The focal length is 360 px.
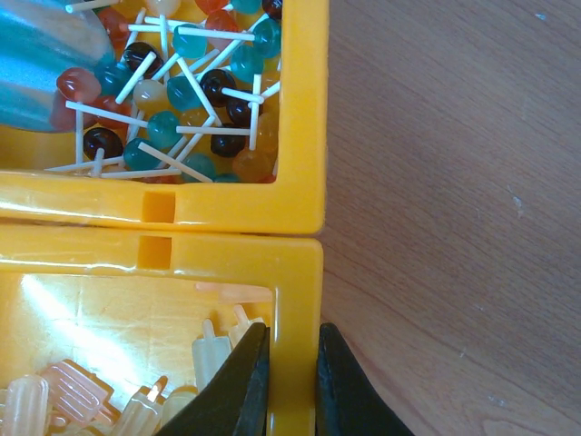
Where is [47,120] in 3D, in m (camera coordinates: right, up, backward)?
(-0.091, 0.036, -0.131)

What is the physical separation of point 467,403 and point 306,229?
12.2cm

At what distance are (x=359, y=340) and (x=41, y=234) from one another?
0.118m

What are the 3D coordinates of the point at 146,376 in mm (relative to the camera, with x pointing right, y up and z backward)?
(-58, -64, -141)

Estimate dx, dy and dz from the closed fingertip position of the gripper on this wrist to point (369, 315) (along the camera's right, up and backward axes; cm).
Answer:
(3.2, -0.7, -5.2)

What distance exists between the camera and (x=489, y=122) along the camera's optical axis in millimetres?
153

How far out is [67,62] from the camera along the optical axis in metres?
0.132

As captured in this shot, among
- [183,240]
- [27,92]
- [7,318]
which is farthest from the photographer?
[7,318]

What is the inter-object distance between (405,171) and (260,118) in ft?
0.214

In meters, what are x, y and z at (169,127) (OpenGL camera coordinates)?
(-0.047, 0.035, -0.138)

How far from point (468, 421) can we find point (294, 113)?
0.143 metres

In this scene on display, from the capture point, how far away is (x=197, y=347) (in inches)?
5.45

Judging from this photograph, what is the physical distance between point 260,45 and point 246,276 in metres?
0.101

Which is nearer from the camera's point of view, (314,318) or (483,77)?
(314,318)

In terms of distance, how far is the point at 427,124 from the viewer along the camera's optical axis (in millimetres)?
154

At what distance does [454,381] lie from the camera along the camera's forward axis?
0.474 ft

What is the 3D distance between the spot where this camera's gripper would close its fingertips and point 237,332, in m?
0.049

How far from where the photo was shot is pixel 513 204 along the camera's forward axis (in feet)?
0.492

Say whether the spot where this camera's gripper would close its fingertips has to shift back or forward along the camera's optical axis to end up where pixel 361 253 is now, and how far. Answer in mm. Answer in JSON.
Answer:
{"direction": "forward", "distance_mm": 54}

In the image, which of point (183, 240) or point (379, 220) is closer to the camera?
point (183, 240)

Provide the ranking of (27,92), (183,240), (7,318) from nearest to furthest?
(183,240)
(27,92)
(7,318)

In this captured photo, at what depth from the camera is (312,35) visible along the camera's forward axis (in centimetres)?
8.5

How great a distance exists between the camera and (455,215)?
15.0cm

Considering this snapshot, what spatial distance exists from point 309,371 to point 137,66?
131mm

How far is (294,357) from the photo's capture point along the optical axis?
3.03 inches

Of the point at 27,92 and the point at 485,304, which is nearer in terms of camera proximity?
the point at 27,92

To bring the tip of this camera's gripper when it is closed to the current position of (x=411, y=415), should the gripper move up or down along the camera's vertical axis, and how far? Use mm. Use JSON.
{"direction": "down", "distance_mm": 47}
